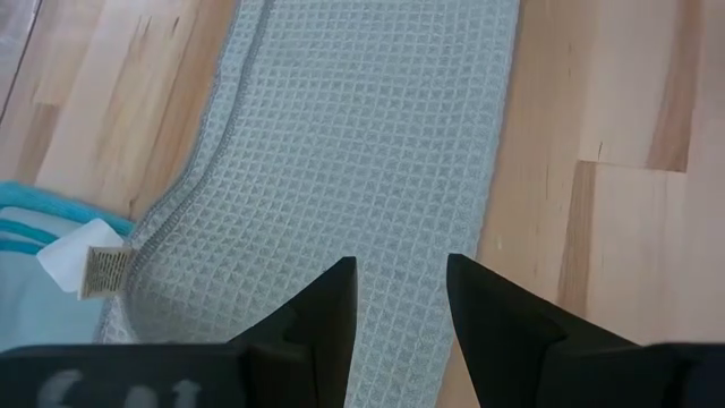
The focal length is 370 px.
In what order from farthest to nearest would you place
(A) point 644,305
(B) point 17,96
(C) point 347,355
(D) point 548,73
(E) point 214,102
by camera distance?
(B) point 17,96 → (E) point 214,102 → (D) point 548,73 → (A) point 644,305 → (C) point 347,355

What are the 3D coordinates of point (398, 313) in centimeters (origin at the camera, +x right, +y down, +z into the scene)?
(1.6, 5.2, 18.0)

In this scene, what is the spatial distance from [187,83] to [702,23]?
0.29m

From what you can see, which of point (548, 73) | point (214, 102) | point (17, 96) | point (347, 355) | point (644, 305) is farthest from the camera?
point (17, 96)

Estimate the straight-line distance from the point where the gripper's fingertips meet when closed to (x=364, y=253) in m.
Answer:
0.08

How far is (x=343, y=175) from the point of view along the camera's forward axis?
0.667 ft

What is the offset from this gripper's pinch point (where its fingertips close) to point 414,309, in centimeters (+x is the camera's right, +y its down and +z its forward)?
(1.3, 3.1, 6.9)

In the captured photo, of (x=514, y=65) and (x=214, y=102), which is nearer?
(x=514, y=65)

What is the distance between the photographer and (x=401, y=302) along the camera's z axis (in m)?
0.18

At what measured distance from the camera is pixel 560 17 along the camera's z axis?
7.44 inches

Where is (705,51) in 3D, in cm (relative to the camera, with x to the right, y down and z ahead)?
(15.6, -7.2, 16.7)

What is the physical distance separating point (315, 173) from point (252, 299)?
0.252ft

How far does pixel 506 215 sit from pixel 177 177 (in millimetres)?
199

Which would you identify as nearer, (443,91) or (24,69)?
(443,91)

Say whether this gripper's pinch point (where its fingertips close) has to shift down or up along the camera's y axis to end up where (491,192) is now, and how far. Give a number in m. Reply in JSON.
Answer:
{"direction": "up", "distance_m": 0.027}

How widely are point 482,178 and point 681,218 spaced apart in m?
0.09

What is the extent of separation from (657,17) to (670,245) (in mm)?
111

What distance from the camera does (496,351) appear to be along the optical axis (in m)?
0.07

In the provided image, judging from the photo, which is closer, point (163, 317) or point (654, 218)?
point (654, 218)

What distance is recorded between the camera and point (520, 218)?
17.4cm

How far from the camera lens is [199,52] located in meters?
0.25

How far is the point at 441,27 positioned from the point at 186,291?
0.20 m

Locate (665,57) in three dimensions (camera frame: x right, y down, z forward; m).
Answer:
(0.142, -0.071, 0.171)

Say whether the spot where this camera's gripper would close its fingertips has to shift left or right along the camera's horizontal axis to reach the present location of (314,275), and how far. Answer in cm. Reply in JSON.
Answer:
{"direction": "left", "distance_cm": 3.7}

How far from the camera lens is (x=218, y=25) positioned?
25.4 cm

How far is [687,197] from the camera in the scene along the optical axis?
0.516 ft

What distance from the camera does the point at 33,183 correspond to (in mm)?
269
